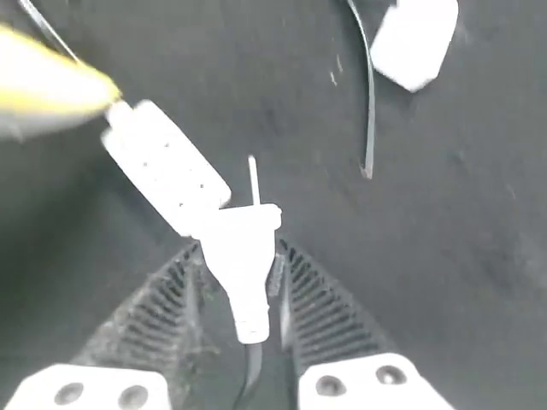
1. Which is more close to camera, the socket at [167, 176] or the plug at [239, 255]?
(1) the plug
(2) the socket
(1)
2. the point at [106, 331] vs the point at [93, 62], which is further away
(1) the point at [93, 62]
(2) the point at [106, 331]
(1)
3. distance camera the point at [476, 194]
(1) 10.5cm
(2) 22.2cm
(2)
4. The socket at [167, 176] from the point at [279, 144], distance?
(1) 14.5cm
(2) 9.4cm
(3) 4.0cm
(4) 6.1cm
(4)
5. distance camera the point at [456, 147]
(1) 44.3cm
(2) 31.3cm
(3) 22.1cm
(3)
6. what is distance of the point at [445, 319] to the camera
(1) 9.6cm
(2) 14.2cm
(3) 31.4cm
(4) 21.2cm
(4)
7. From the camera, how far is the point at [279, 144]?
(1) 5.4cm
(2) 37.6cm
(3) 19.7cm
(4) 10.3cm
(3)
